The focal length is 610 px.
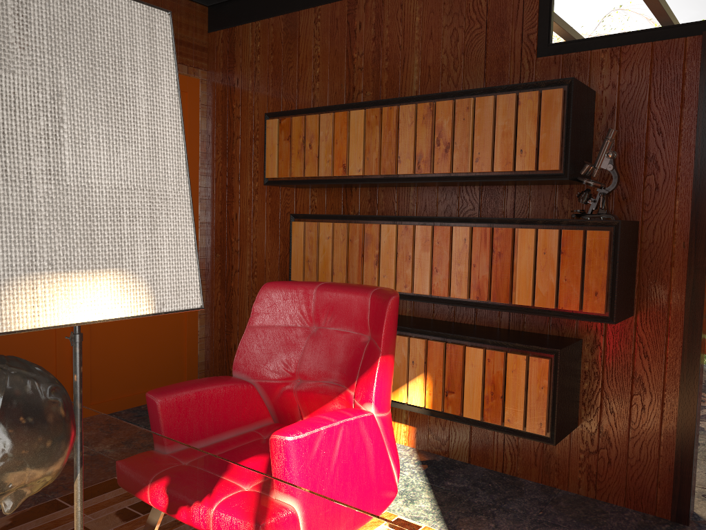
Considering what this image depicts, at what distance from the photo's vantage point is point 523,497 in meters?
2.65

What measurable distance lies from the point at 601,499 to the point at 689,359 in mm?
724

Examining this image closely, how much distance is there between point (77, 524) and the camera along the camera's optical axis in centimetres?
66

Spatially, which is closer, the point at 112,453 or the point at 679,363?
the point at 112,453

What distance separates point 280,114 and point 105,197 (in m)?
2.86

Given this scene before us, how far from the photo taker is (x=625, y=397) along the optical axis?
8.39 ft

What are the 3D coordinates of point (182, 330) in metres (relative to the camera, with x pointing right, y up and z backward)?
(-1.12, -0.43, -4.02)

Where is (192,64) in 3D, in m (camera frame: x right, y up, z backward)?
(-1.03, 1.28, -3.92)

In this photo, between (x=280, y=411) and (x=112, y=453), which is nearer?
(x=112, y=453)

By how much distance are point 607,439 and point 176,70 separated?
8.43 feet

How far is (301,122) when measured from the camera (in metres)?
3.14

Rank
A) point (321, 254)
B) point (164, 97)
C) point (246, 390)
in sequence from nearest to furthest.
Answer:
1. point (164, 97)
2. point (246, 390)
3. point (321, 254)

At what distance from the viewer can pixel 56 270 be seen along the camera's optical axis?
470 mm

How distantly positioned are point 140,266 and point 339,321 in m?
1.60

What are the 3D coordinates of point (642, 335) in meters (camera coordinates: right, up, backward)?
(1.19, -0.29, -2.51)

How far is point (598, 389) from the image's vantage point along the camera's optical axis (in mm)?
2624

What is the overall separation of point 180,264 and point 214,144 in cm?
362

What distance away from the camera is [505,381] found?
257 centimetres

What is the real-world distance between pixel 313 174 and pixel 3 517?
2252 mm

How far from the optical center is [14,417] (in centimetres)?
55

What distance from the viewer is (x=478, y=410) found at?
8.58 ft

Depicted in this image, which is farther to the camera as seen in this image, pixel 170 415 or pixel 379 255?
pixel 379 255

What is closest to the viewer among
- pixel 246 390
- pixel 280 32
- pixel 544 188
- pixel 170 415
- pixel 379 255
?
pixel 170 415
